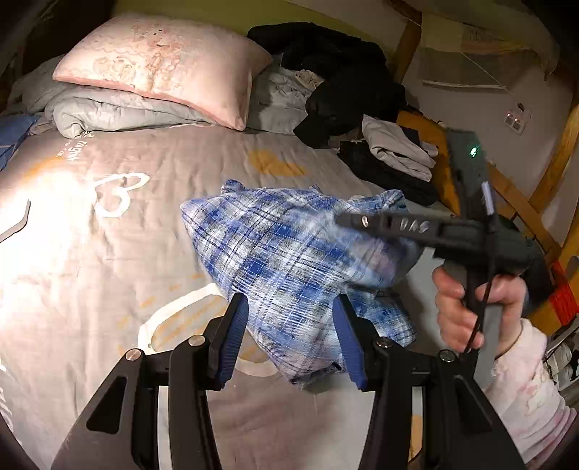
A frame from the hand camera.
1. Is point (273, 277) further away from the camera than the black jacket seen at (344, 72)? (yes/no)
no
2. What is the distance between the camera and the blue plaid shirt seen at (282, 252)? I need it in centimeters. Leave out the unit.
18.9
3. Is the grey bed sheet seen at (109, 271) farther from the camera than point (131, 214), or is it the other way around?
point (131, 214)
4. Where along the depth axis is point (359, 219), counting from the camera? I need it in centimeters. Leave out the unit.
16.1
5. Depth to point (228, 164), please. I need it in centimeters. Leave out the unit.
41.7
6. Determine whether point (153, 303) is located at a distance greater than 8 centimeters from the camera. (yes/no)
yes
